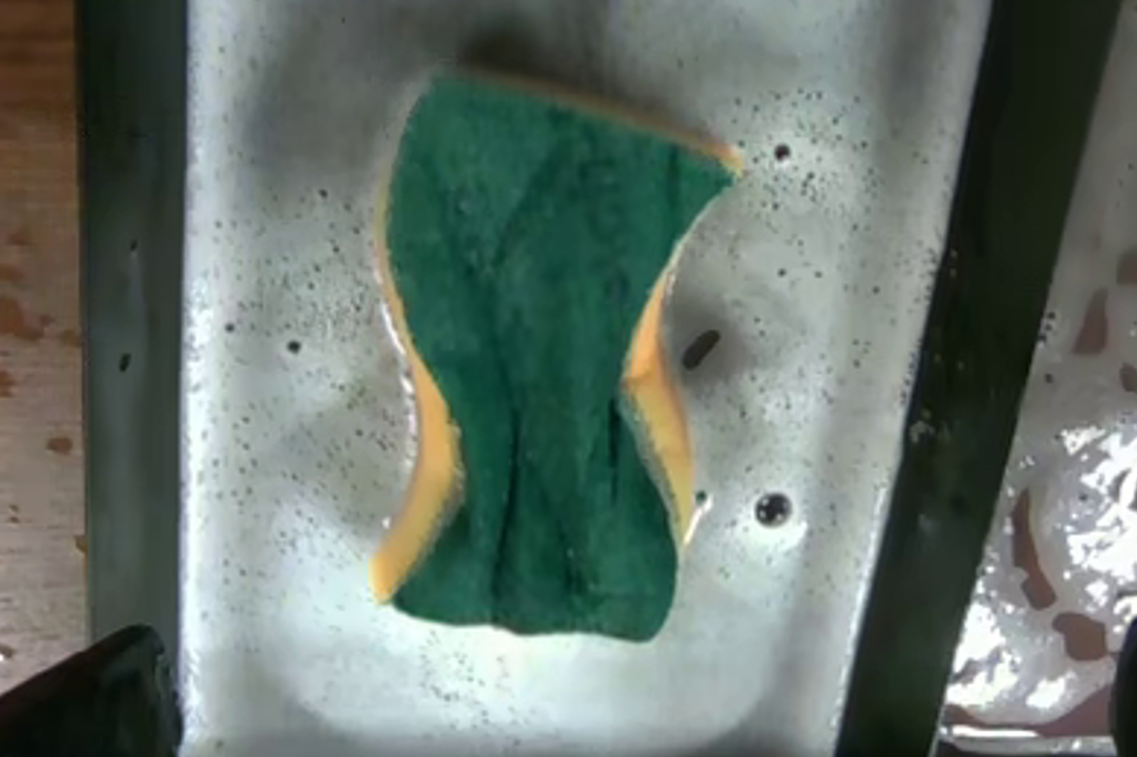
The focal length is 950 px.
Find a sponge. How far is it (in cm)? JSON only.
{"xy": [548, 194], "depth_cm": 18.5}
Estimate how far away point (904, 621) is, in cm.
26.0
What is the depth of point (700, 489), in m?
0.240
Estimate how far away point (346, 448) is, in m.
0.223
